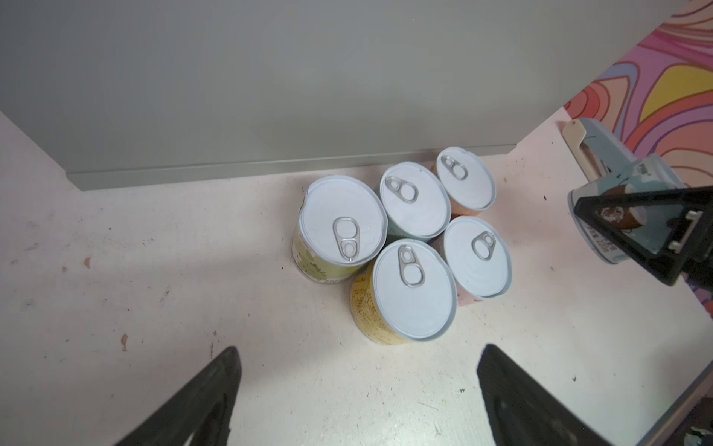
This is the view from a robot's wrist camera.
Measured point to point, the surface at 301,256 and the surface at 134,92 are 0.15 metres apart.
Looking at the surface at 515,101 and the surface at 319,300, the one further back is the surface at 515,101.
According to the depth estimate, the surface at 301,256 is 0.21 metres from the camera.
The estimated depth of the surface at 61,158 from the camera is 0.18 metres.
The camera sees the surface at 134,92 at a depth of 0.15 metres.
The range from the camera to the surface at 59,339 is 0.17 metres.
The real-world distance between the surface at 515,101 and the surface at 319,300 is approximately 0.30 metres.
